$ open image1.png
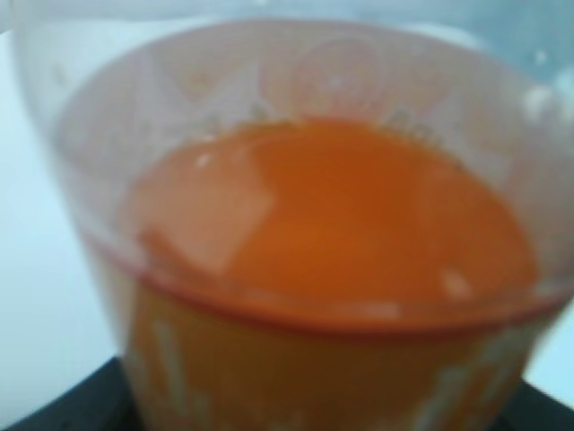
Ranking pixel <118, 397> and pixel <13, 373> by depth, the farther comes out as pixel <13, 373>.
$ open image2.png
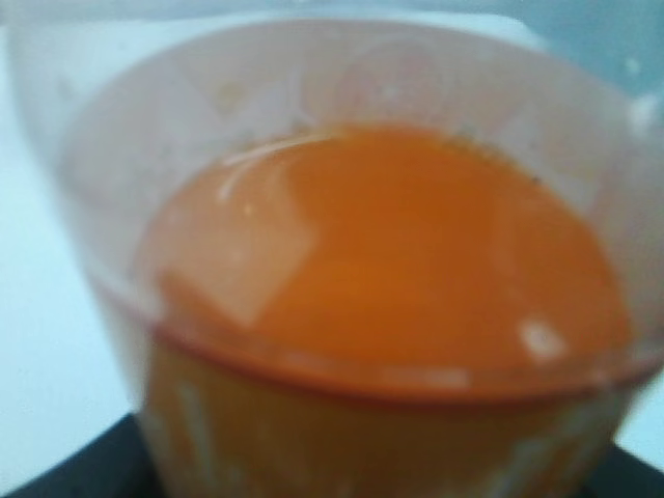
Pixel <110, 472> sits 7 cm from the camera.
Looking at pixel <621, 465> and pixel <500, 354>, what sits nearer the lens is pixel <621, 465>.
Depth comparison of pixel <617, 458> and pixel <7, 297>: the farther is pixel <7, 297>.
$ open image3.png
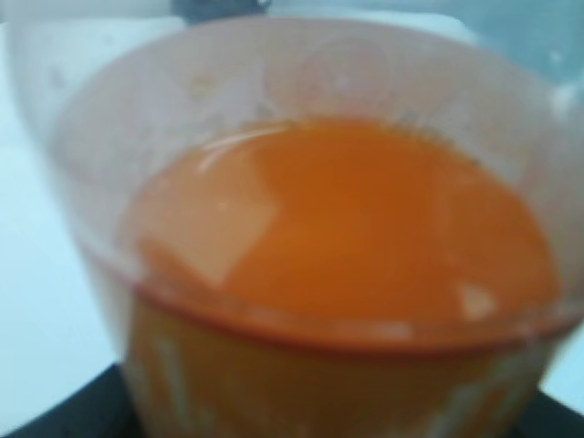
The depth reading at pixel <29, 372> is 19 cm.
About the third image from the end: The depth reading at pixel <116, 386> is 8 cm.
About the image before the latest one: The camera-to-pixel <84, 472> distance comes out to 7 cm.
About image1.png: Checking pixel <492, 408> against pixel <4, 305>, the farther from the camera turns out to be pixel <4, 305>.
